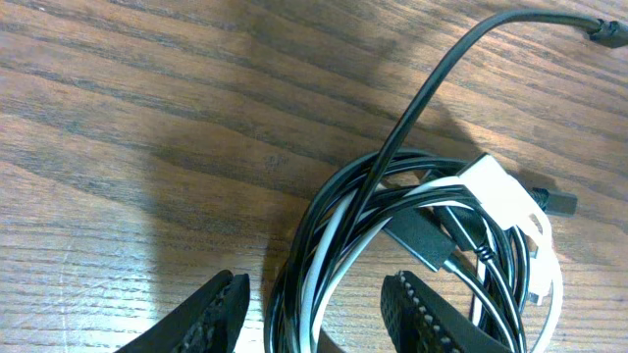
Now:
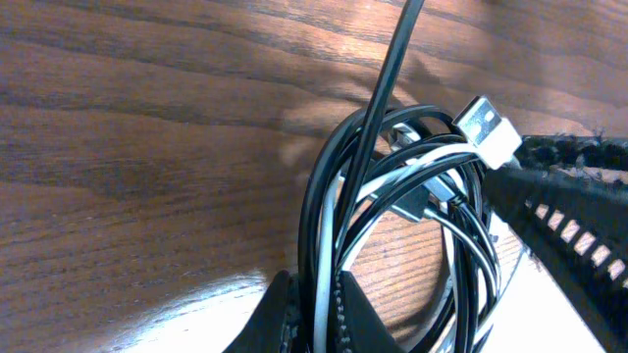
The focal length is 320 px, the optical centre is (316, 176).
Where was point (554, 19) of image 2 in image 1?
out of view
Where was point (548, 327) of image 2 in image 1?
out of view
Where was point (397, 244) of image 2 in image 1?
[575, 332]
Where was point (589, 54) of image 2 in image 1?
out of view
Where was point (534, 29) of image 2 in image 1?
out of view
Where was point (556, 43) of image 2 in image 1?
out of view
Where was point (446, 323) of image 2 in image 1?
out of view
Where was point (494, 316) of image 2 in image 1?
out of view
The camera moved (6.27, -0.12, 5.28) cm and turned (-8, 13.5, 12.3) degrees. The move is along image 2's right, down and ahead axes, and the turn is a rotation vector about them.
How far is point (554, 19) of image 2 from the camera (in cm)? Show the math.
In image 1: out of view, so can't triangulate
Depth by eye ≈ 17.9 cm
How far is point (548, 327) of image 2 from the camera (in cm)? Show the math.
In image 1: out of view, so can't triangulate
Depth by eye ≈ 20.2 cm
